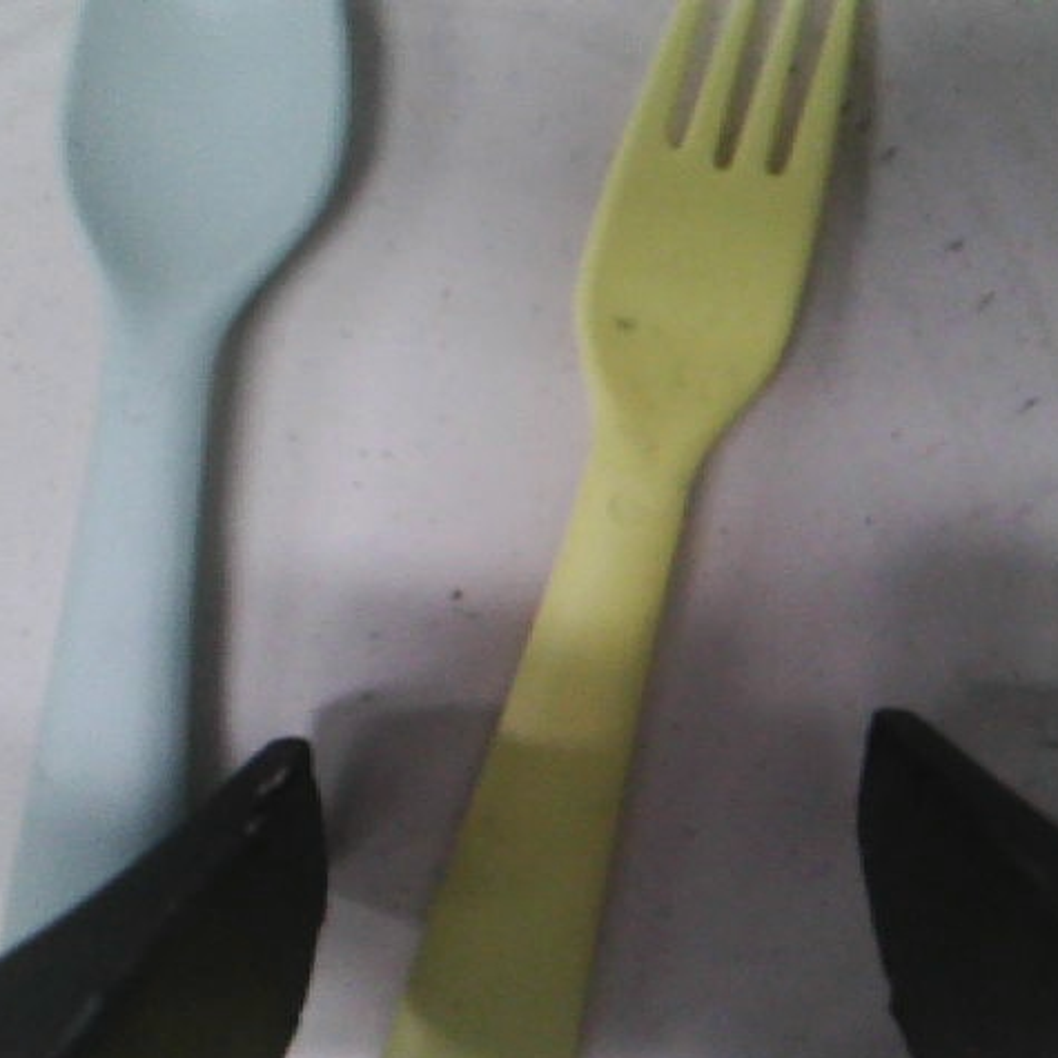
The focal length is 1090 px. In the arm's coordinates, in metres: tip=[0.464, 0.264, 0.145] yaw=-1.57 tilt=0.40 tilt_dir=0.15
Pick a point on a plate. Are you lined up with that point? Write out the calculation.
Plate: pixel (1001, 511)
Where the gripper would land: (612, 795)
Error right in the image ≈ 0.046 m
Error up in the image ≈ 0.031 m
Image right, in the arm's axes = (cos(yaw), sin(yaw)) = (cos(-1.57), sin(-1.57)) = (0.001, -1.000)
Image up, in the arm's axes = (-sin(yaw), cos(yaw)) = (1.000, 0.001)
Move = error right × image right + error up × image up = 0.046 × (0.001, -1.000) + 0.031 × (1.000, 0.001) = (0.031, -0.046) m
Goal = tip + move = (0.464, 0.264) + (0.031, -0.046) = (0.495, 0.218) m
Length of the move = √(0.031² + (-0.046)²) = 0.055 m
Lined up (within 0.02 m)? 0.055 ≥ 0.02, so no
